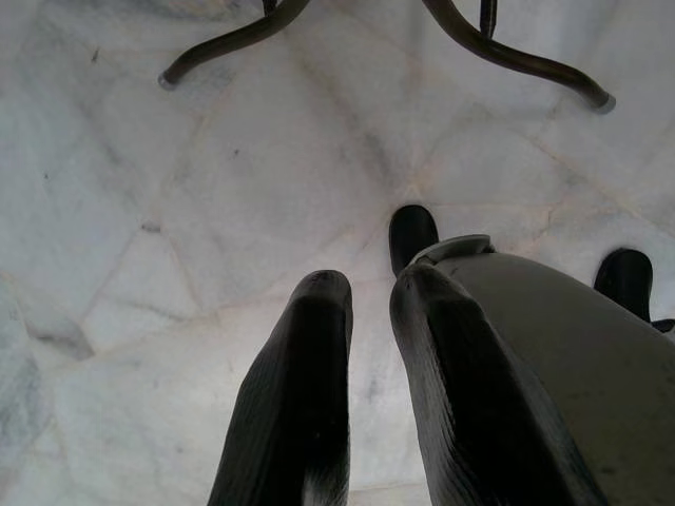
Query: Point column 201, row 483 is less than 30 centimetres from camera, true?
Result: No.
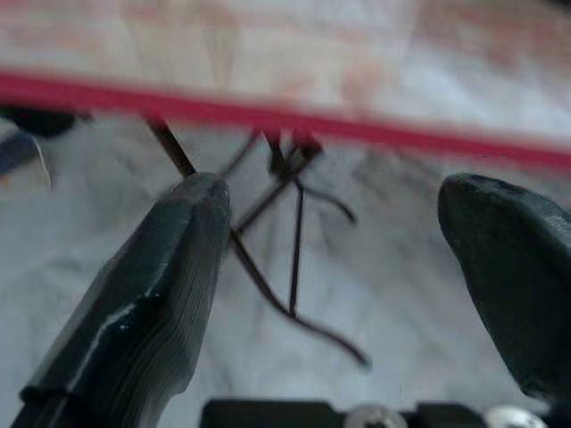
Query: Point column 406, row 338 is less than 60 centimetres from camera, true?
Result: No.
